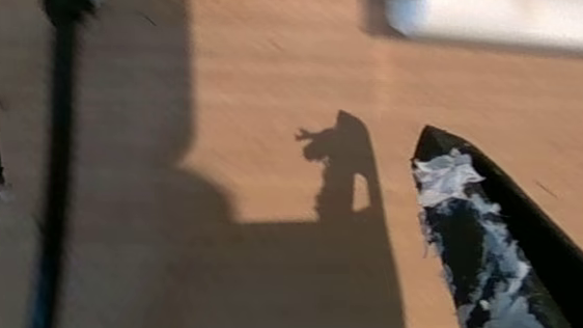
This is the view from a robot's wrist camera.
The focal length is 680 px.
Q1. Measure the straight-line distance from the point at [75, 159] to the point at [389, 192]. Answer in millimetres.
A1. Around 77 mm.

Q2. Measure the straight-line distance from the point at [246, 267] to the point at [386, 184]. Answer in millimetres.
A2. Around 41 mm.

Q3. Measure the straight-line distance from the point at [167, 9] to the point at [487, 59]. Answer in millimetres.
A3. Around 85 mm.

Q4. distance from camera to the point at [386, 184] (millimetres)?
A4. About 173 mm.

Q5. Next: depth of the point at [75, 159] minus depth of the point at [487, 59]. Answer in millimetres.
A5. Looks like -41 mm.

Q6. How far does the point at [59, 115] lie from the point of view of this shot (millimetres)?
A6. 145 mm from the camera.

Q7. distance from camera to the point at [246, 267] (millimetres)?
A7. Estimated at 157 mm.

